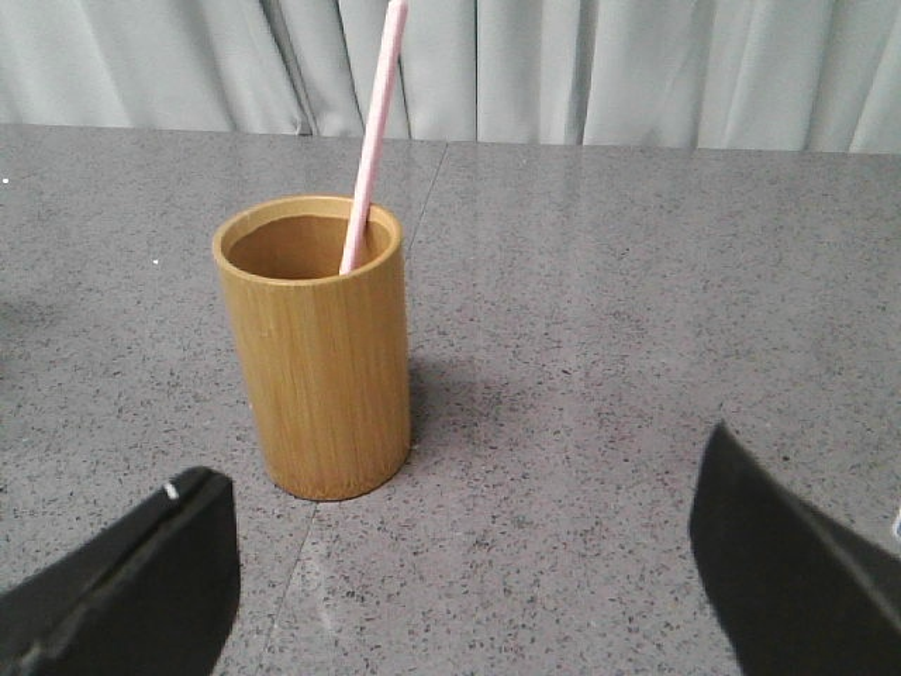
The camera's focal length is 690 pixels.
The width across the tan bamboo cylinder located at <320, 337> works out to 7.5 cm.
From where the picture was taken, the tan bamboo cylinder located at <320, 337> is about 28.7 cm away.
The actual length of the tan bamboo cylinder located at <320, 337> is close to 14.9 cm.
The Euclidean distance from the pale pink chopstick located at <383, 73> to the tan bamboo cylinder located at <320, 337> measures 11.5 cm.
